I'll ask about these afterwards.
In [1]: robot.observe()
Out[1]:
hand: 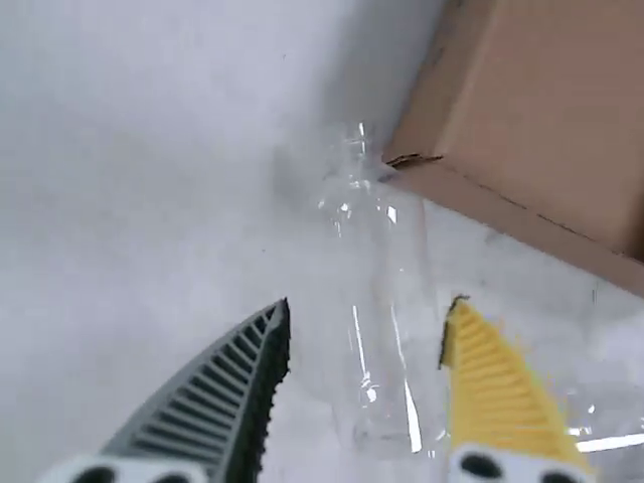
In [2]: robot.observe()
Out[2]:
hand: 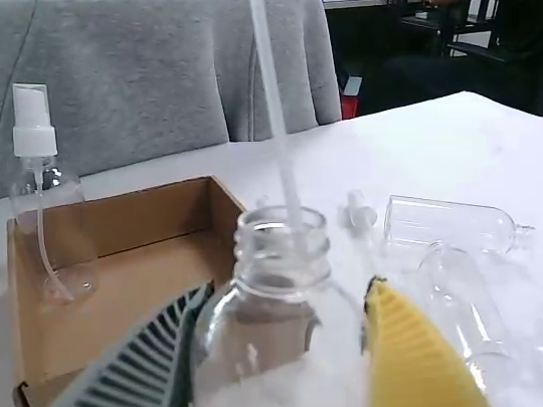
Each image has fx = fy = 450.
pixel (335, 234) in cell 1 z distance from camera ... 18 cm
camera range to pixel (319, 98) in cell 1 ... 18 cm
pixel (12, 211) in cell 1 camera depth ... 16 cm
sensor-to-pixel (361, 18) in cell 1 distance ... 19 cm
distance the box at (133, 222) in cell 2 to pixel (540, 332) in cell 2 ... 31 cm
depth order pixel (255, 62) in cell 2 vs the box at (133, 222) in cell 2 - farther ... pixel (255, 62) in cell 2
